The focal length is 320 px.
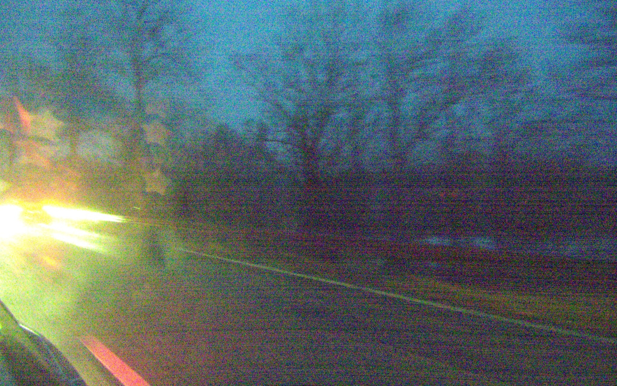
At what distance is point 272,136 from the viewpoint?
34.9 metres

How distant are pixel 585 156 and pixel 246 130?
3129cm

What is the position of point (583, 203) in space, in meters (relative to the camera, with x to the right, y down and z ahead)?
(23.44, 0.90, 26.82)

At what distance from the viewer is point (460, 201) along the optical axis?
34135mm

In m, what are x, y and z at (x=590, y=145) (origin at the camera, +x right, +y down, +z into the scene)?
(23.32, -3.63, 26.08)

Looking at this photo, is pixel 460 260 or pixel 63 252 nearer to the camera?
pixel 63 252

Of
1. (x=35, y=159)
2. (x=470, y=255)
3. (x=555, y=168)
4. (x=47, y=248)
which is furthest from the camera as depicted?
(x=35, y=159)

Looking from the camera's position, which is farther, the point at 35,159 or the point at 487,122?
the point at 35,159

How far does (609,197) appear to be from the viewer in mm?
23351

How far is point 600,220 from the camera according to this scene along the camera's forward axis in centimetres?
2778

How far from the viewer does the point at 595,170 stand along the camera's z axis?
22.3 meters

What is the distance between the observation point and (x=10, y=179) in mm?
56659

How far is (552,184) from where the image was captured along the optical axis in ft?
88.0

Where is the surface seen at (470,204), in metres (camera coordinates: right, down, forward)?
(15.65, 1.18, 30.15)

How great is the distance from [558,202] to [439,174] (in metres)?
11.4

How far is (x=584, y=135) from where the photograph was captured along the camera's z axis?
74.6ft

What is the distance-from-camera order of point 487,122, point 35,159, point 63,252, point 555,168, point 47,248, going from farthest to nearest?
point 35,159 > point 487,122 > point 555,168 > point 47,248 > point 63,252

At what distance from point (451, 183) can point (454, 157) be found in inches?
105

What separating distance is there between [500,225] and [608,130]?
35.7 ft

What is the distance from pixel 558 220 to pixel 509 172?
21.5 ft

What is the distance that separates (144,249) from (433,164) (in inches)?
1189

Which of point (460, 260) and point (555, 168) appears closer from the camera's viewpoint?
point (555, 168)

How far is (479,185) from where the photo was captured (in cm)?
3127
